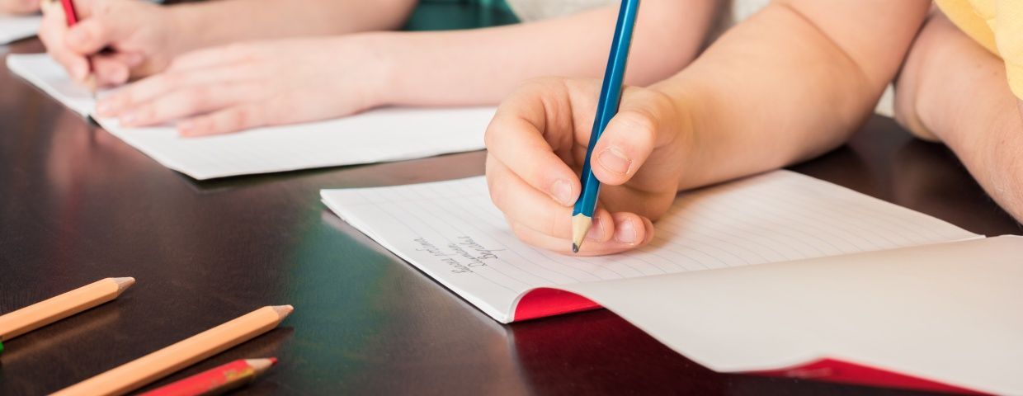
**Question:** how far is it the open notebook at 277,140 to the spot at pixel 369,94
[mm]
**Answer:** ~67 millimetres

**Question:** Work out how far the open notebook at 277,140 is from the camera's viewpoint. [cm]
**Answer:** ~72.8 centimetres

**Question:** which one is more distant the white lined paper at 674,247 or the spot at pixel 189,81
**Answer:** The spot at pixel 189,81

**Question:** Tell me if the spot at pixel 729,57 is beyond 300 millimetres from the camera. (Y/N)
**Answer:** Y

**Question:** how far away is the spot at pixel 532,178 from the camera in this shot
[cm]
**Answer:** ~55.0 centimetres

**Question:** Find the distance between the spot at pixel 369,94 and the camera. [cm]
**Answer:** ~77.7 centimetres

